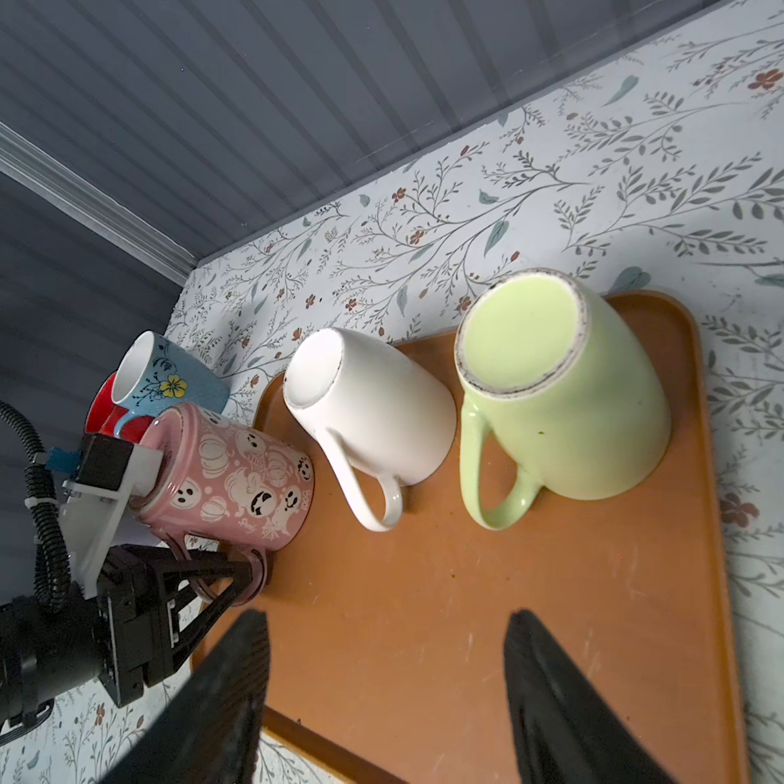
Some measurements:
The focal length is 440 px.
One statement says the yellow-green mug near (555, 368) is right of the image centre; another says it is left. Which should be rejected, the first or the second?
the second

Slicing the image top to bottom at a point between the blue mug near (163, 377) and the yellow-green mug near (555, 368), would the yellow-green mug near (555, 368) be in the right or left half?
right

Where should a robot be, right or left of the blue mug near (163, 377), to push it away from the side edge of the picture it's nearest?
left

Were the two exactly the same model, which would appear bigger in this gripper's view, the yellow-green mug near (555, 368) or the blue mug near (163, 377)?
the yellow-green mug

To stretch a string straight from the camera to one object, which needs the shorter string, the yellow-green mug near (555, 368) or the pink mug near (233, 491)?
the yellow-green mug

